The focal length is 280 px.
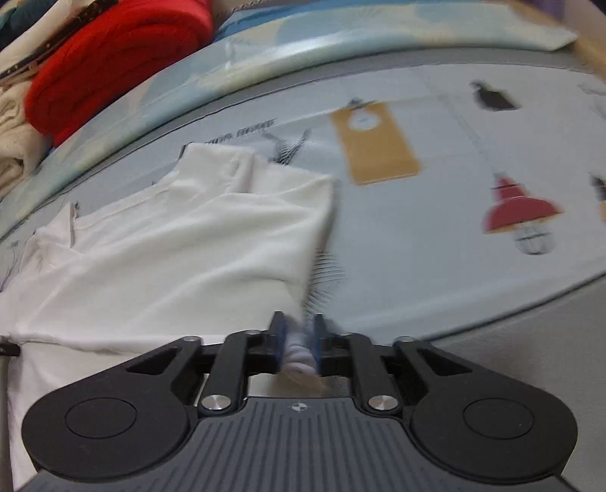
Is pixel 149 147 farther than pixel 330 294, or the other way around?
pixel 149 147

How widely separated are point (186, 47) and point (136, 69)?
0.432 feet

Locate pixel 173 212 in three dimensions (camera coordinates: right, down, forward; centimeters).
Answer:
(-12.0, -3.9, 25.2)

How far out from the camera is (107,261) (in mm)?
231

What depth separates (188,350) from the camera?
0.081 m

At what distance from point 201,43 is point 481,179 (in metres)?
0.613

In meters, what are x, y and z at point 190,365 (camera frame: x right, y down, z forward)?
(-0.032, 0.033, 0.076)

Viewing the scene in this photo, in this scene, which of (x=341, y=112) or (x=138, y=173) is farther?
(x=138, y=173)

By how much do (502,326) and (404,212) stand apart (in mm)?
104

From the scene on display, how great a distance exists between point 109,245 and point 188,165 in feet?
0.386

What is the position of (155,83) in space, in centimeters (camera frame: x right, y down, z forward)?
(-29.7, -35.1, 45.9)

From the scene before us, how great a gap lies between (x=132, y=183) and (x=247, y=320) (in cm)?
27.1

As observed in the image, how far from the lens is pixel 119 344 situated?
0.558 ft

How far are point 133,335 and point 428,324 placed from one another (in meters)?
0.196

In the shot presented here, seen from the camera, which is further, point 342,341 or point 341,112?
point 341,112

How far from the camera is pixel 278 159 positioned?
253mm

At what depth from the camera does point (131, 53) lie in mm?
425

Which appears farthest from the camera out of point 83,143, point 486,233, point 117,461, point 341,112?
point 83,143

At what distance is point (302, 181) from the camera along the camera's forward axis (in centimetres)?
22.8

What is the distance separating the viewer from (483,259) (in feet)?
0.532

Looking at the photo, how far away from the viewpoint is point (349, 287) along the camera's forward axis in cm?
17.9

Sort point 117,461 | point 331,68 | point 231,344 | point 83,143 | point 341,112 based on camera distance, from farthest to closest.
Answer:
point 83,143
point 331,68
point 341,112
point 231,344
point 117,461

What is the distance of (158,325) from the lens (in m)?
0.174
